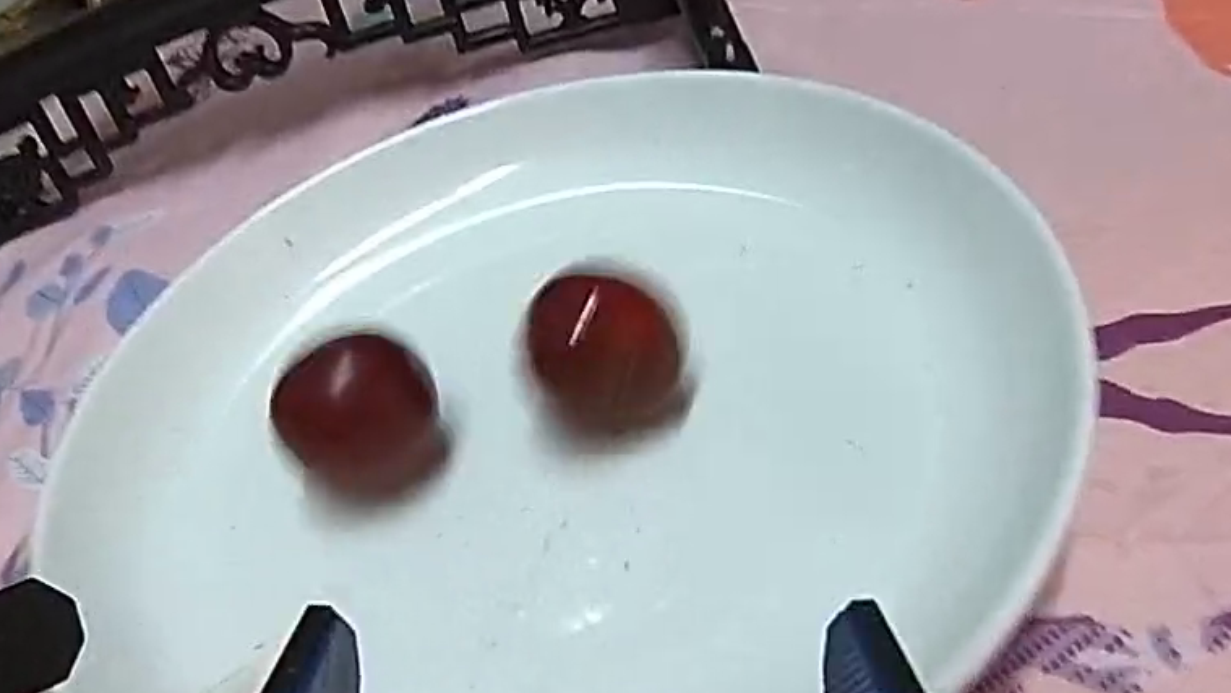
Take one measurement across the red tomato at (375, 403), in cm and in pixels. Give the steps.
Physical size ≈ 3.6 cm
Opposite edges: (310, 469), (419, 360)
Size in pixels = sqrt((419 - 310)^2 + (469 - 360)^2) = 154 px
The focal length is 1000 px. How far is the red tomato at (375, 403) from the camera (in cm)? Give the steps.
Depth = focal length * physical size / size in pixels = 1000 * 3.6 / 154 = 23.4 cm
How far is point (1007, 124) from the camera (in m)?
0.302
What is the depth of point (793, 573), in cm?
20.0
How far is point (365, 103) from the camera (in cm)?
42.2
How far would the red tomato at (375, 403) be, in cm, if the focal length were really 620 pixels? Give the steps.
Depth = focal length * physical size / size in pixels = 620 * 3.6 / 154 = 14.5 cm
